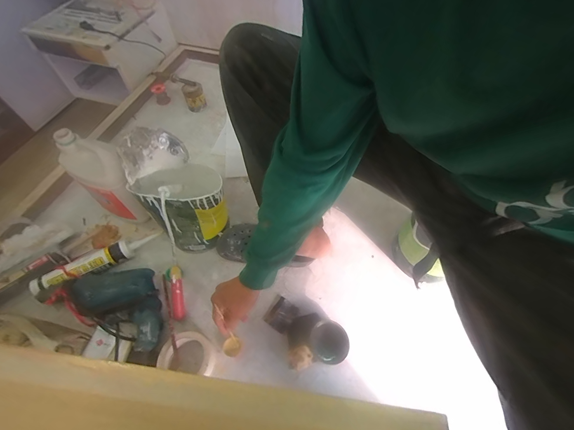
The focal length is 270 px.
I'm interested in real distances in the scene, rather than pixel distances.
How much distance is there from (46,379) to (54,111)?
161.5 cm

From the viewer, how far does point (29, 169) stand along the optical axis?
1433 mm

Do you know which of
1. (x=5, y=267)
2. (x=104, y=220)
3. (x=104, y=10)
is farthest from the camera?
(x=104, y=10)

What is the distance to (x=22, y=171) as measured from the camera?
1.40 metres

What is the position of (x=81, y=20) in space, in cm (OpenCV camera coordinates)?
(-74.4, -70.8, 98.4)

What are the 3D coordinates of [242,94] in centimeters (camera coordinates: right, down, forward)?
(-7.9, -21.5, 48.2)

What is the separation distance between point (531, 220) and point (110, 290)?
29.14 inches

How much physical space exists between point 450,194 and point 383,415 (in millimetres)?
281

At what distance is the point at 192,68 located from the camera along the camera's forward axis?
3.900 feet

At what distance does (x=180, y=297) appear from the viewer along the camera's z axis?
24.24 inches

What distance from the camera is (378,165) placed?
0.44 metres

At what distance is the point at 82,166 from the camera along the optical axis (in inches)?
24.02

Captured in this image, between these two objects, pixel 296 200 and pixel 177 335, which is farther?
pixel 177 335

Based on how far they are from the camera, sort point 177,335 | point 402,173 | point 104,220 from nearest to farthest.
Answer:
point 402,173
point 177,335
point 104,220

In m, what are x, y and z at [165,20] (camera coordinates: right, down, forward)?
(-0.509, -0.817, 1.134)

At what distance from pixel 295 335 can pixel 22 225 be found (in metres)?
0.74

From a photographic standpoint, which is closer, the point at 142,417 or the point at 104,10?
the point at 142,417

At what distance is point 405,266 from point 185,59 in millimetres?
1214

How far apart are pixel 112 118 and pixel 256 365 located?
90.9cm

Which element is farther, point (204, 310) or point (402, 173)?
point (204, 310)

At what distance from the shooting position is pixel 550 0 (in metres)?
0.14

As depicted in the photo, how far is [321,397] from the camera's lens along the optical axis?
262 millimetres

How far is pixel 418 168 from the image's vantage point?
0.41 metres
